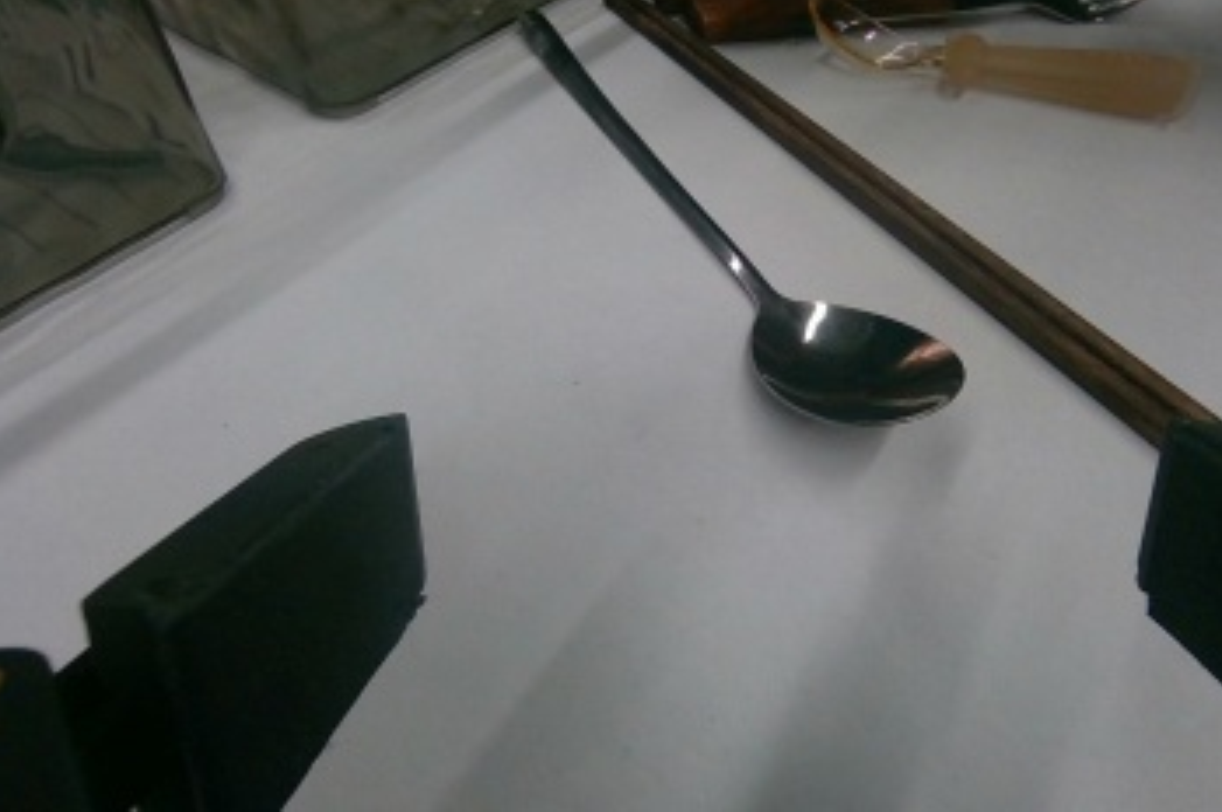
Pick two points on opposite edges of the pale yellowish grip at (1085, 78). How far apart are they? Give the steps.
Physical span ≈ 7.8 cm
Endpoints: (948, 63), (1192, 90)
Apparent span = sqrt((1192 - 948)^2 + (90 - 63)^2) = 245 px
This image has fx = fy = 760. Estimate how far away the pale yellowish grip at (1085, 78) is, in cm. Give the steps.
Depth = focal length * physical span / apparent span = 760 * 7.8 / 245 = 24.2 cm
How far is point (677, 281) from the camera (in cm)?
18.1
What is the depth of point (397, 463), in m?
0.078
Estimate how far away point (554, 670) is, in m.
0.125
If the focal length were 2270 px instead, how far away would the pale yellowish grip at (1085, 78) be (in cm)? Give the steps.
Depth = focal length * physical span / apparent span = 2270 * 7.8 / 245 = 72.3 cm
